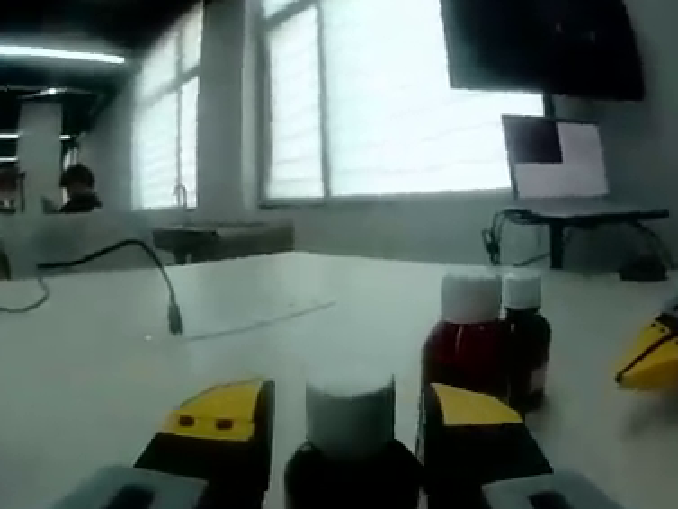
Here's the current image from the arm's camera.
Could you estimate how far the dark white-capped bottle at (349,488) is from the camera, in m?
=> 0.099m
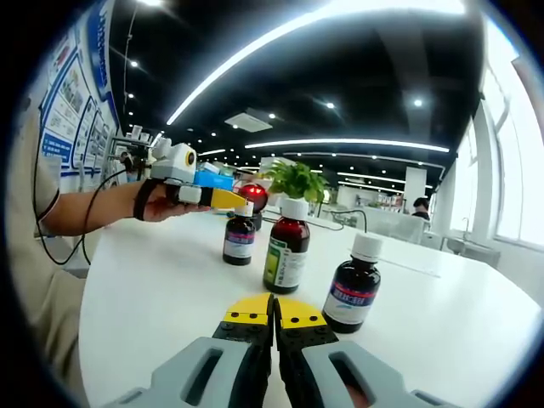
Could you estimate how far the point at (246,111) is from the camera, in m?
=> 3.641m
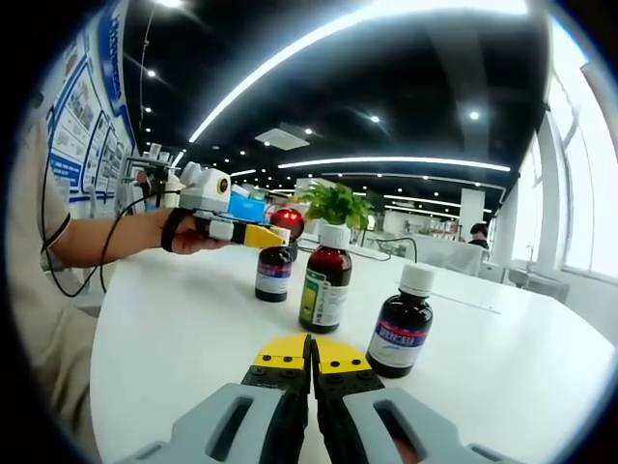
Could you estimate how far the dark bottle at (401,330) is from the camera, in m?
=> 0.137m
